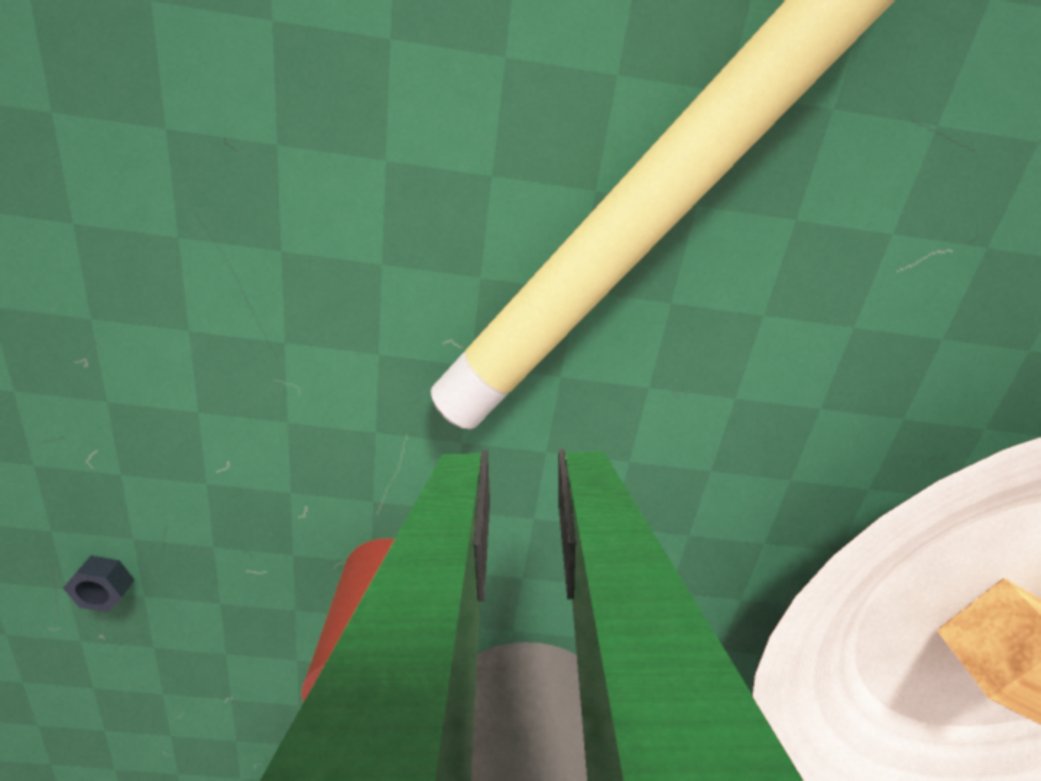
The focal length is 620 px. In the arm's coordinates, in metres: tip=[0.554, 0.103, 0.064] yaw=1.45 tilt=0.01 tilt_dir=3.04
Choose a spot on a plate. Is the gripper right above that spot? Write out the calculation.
Plate: pixel (887, 651)
Going straight down, the gripper lands at: (522, 390)
Error right in the picture ~ 0.105 m
Error up in the picture ~ -0.085 m
Picture right, in the arm's axes = (cos(yaw), sin(yaw)) = (cos(1.45), sin(1.45)) = (0.121, 0.993)
Picture up, in the arm's axes = (-sin(yaw), cos(yaw)) = (-0.993, 0.121)
Move = error right * picture right + error up * picture up = 0.105 * (0.121, 0.993) + (-0.085) * (-0.993, 0.121) = (0.097, 0.094) m
New position = tip + move = (0.554, 0.103) + (0.097, 0.094) = (0.651, 0.197) m
Length of the move = sqrt(0.097**2 + 0.094**2) = 0.135 m
Lined up (within 0.02 m)? 0.135 >= 0.02, so no
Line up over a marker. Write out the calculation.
Marker: pixel (654, 197)
Going straight down, the gripper lands at: (522, 390)
Error right in the picture ~ 0.025 m
Error up in the picture ~ 0.045 m
Picture right, in the arm's axes = (cos(yaw), sin(yaw)) = (cos(1.45), sin(1.45)) = (0.121, 0.993)
Picture up, in the arm's axes = (-sin(yaw), cos(yaw)) = (-0.993, 0.121)
Move = error right * picture right + error up * picture up = 0.025 * (0.121, 0.993) + 0.045 * (-0.993, 0.121) = (-0.042, 0.030) m
New position = tip + move = (0.554, 0.103) + (-0.042, 0.030) = (0.512, 0.133) m
Length of the move = sqrt((-0.042)**2 + 0.030**2) = 0.052 m
Lined up to begin with (within 0.02 m)? 0.052 >= 0.02, so no
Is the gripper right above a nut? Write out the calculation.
Nut: pixel (103, 574)
Going straight down, the gripper lands at: (522, 390)
Error right in the picture ~ -0.110 m
Error up in the picture ~ -0.049 m
Picture right, in the arm's axes = (cos(yaw), sin(yaw)) = (cos(1.45), sin(1.45)) = (0.121, 0.993)
Picture up, in the arm's axes = (-sin(yaw), cos(yaw)) = (-0.993, 0.121)
Move = error right * picture right + error up * picture up = -0.110 * (0.121, 0.993) + (-0.049) * (-0.993, 0.121) = (0.035, -0.115) m
New position = tip + move = (0.554, 0.103) + (0.035, -0.115) = (0.589, -0.012) m
Length of the move = sqrt(0.035**2 + (-0.115)**2) = 0.120 m
Lined up (within 0.02 m)? 0.120 >= 0.02, so no
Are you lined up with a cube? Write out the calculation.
Cube: pixel (1001, 647)
Going straight down, the gripper lands at: (522, 390)
Error right in the picture ~ 0.122 m
Error up in the picture ~ -0.066 m
Picture right, in the arm's axes = (cos(yaw), sin(yaw)) = (cos(1.45), sin(1.45)) = (0.121, 0.993)
Picture up, in the arm's axes = (-sin(yaw), cos(yaw)) = (-0.993, 0.121)
Move = error right * picture right + error up * picture up = 0.122 * (0.121, 0.993) + (-0.066) * (-0.993, 0.121) = (0.080, 0.113) m
New position = tip + move = (0.554, 0.103) + (0.080, 0.113) = (0.634, 0.216) m
Length of the move = sqrt(0.080**2 + 0.113**2) = 0.138 m
Lined up (within 0.02 m)? 0.138 >= 0.02, so no
